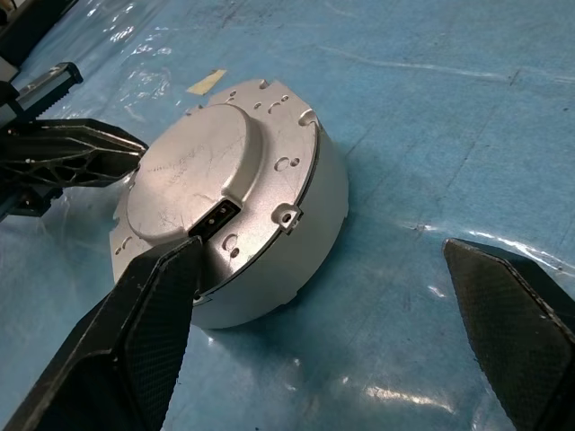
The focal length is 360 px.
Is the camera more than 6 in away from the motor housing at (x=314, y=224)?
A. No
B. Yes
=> A
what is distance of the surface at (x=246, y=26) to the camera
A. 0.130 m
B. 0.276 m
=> B
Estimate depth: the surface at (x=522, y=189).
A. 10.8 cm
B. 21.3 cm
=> A
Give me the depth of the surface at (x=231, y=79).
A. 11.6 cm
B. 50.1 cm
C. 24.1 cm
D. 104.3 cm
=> C
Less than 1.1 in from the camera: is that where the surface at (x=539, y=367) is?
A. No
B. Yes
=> A
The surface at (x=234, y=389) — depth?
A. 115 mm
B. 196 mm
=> A
